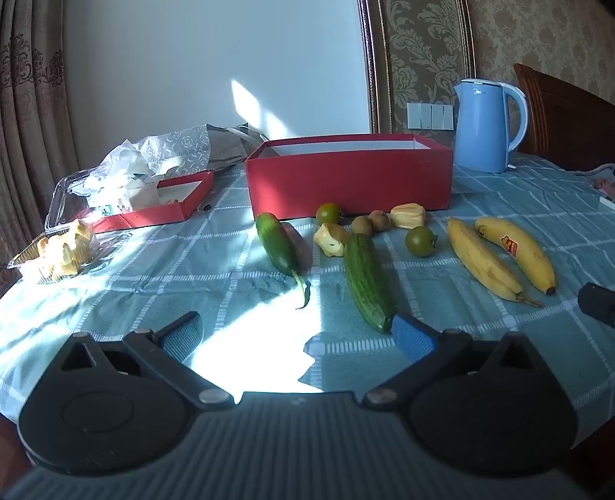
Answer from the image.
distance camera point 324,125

94.4 centimetres

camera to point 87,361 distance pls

7.3 centimetres

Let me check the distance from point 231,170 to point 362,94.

53.1 centimetres

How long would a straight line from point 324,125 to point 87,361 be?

99.6 centimetres

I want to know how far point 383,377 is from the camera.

18.4 centimetres

